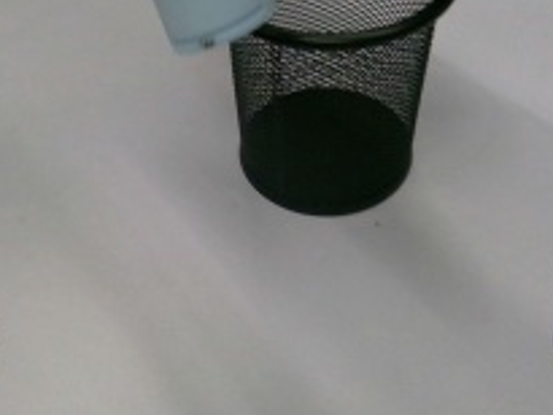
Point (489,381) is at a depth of 22.2 cm.
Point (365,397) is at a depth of 22.1 cm.
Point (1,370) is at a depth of 23.0 cm.
